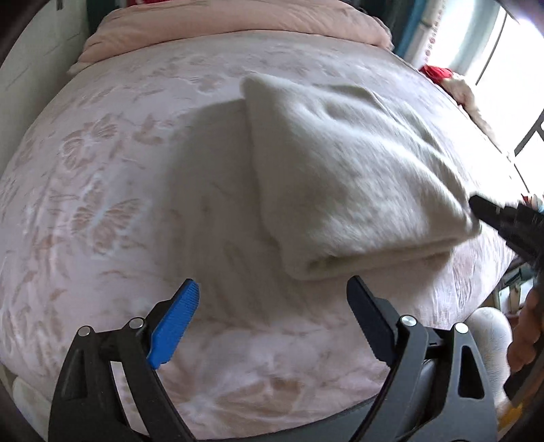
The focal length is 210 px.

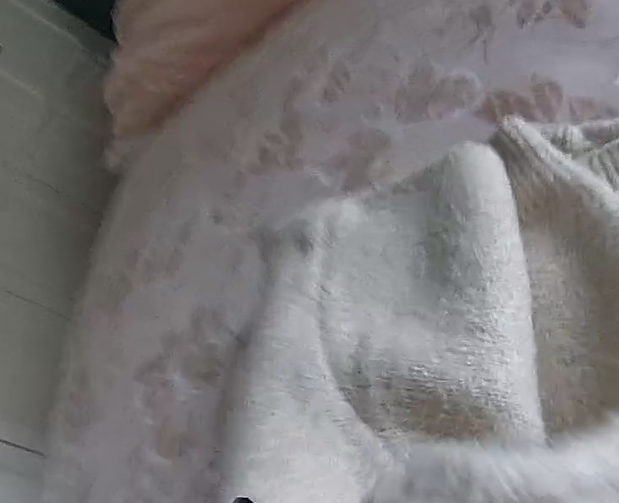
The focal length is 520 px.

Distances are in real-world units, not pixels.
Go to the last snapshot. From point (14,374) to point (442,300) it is 138.1 centimetres.
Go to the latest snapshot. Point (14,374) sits 123.2 centimetres from the camera.
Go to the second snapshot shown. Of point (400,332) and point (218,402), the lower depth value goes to point (400,332).
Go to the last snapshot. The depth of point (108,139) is 185.5 centimetres.
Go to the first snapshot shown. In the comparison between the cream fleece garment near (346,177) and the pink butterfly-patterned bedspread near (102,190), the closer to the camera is the cream fleece garment.
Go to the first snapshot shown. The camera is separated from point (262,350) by 12.7 centimetres.
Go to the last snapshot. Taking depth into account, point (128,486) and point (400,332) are 35.3 centimetres apart.
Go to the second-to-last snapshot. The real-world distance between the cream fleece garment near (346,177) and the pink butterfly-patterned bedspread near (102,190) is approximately 24.2 centimetres.
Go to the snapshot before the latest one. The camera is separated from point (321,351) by 12.9 centimetres.
